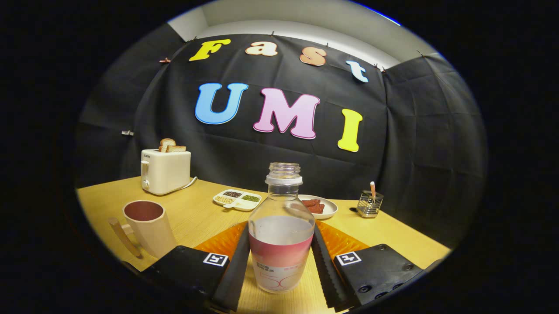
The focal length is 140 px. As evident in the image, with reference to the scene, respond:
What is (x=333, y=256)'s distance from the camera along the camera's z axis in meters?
0.073

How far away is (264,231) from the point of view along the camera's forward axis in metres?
0.100

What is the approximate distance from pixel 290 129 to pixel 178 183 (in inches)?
23.50

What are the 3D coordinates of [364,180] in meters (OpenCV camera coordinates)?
(0.514, 0.131, 0.801)

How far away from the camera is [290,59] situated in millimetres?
700

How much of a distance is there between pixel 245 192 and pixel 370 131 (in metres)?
0.845

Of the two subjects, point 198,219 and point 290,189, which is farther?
point 198,219

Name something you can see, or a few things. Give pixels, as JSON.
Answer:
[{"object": "cup", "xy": [148, 226]}]

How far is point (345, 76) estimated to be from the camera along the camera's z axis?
74.9 centimetres

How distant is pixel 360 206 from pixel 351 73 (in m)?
0.996

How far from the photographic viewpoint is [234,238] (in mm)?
100

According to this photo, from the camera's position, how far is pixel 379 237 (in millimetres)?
278

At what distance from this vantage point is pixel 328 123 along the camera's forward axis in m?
0.750

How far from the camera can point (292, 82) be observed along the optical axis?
2.343 feet

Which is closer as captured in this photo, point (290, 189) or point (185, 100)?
point (290, 189)

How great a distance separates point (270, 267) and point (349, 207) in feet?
1.723

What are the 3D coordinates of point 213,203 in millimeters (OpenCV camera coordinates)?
(-203, 137, 365)

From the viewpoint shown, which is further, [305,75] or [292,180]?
[305,75]
